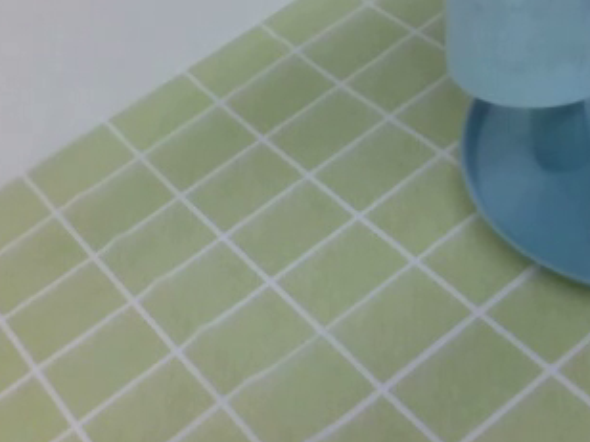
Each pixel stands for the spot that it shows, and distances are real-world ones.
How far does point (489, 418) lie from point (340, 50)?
0.890 ft

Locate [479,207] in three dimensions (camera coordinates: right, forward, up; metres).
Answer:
(0.082, 0.511, 0.006)

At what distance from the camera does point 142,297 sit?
1.839 ft

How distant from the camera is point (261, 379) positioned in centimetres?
49.9

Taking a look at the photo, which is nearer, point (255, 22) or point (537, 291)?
point (537, 291)

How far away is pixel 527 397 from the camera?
0.446 meters

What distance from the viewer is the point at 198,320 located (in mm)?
538

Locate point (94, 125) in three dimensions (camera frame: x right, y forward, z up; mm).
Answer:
(-112, 662, 54)

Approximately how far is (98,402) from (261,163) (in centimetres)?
15.2

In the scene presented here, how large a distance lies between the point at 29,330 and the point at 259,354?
12.7 cm

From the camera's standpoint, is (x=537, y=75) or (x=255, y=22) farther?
(x=255, y=22)

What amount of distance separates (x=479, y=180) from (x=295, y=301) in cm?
10.2

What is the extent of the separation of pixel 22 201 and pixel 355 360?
0.245 m

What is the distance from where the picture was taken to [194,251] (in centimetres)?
57.2

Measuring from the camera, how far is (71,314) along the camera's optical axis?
1.866 feet

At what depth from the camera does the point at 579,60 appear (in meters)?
0.441

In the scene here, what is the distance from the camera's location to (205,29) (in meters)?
0.668

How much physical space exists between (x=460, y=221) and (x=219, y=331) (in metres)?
0.120

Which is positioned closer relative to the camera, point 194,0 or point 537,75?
point 537,75

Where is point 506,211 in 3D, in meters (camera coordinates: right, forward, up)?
(0.094, 0.514, 0.004)

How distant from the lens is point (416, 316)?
1.619 ft
